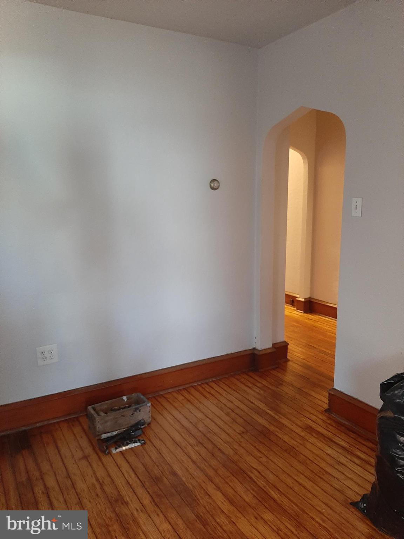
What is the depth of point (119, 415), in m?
2.51
